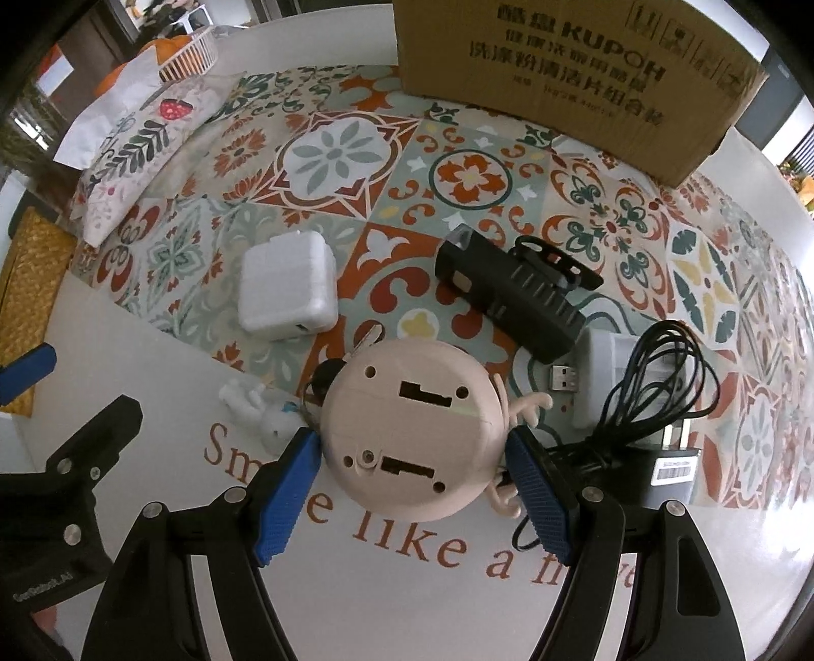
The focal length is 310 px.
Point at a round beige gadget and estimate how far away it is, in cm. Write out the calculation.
Location: (413, 421)
Endpoints: (322, 413), (504, 444)
Size in pixels = √((504 - 322)² + (444 - 413)²) = 185 px
True size ≈ 6.5 cm
Depth = focal length × true size / size in pixels = 310 × 6.5 / 185 = 10.9 cm
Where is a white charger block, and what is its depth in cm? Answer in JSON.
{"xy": [286, 297], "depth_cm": 12.5}
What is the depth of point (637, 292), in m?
0.145
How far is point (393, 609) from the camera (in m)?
0.119
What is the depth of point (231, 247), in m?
0.166
